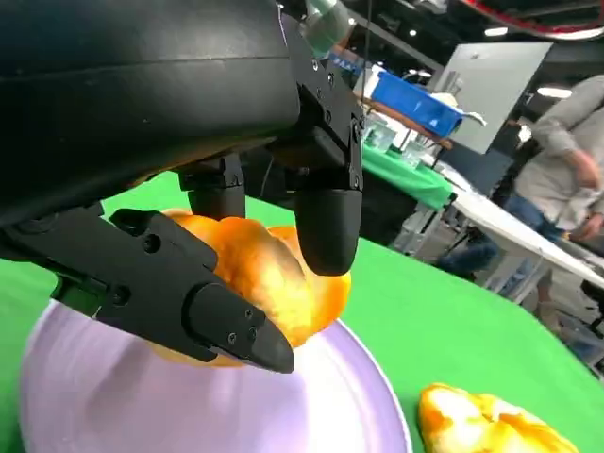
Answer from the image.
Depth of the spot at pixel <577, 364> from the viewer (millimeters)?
Approximately 500 millimeters.
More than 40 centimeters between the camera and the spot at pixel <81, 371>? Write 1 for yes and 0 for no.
0
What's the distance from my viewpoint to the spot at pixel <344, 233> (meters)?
Approximately 0.136 meters.
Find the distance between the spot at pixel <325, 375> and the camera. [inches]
Approximately 9.7 inches.
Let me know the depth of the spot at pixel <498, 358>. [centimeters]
Approximately 40.3 centimeters.
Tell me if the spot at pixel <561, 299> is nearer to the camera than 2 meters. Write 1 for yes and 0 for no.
0
